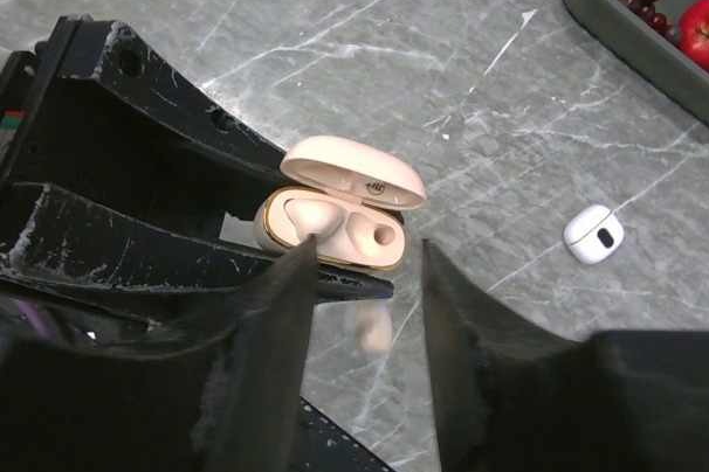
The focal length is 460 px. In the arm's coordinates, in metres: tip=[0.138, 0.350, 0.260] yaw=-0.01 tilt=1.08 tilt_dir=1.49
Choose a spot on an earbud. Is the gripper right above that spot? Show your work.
Earbud: at (318, 217)
Spot straight below the gripper: (363, 257)
Offset right in the image ~ -0.016 m
Offset up in the image ~ 0.011 m
Image right, in the arm's axes = (cos(yaw), sin(yaw)) = (cos(-0.01), sin(-0.01)) = (1.000, -0.010)
Image up, in the arm's axes = (-sin(yaw), cos(yaw)) = (0.010, 1.000)
Move = offset right * image right + offset up * image up = -0.016 * (1.000, -0.010) + 0.011 * (0.010, 1.000) = (-0.016, 0.011) m
Target = tip + move = (0.138, 0.350) + (-0.016, 0.011) = (0.122, 0.361) m
Distance to move = sqrt((-0.016)**2 + 0.011**2) = 0.019 m
Lined up (within 0.02 m)? 0.019 < 0.02, so yes
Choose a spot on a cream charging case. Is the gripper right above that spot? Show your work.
Cream charging case: at (355, 181)
Spot straight below the gripper: (363, 257)
Offset right in the image ~ -0.004 m
Offset up in the image ~ 0.025 m
Image right, in the arm's axes = (cos(yaw), sin(yaw)) = (cos(-0.01), sin(-0.01)) = (1.000, -0.010)
Image up, in the arm's axes = (-sin(yaw), cos(yaw)) = (0.010, 1.000)
Move = offset right * image right + offset up * image up = -0.004 * (1.000, -0.010) + 0.025 * (0.010, 1.000) = (-0.004, 0.025) m
Target = tip + move = (0.138, 0.350) + (-0.004, 0.025) = (0.134, 0.375) m
Distance to move = sqrt((-0.004)**2 + 0.025**2) = 0.025 m
Lined up (within 0.02 m)? 0.025 >= 0.02, so no
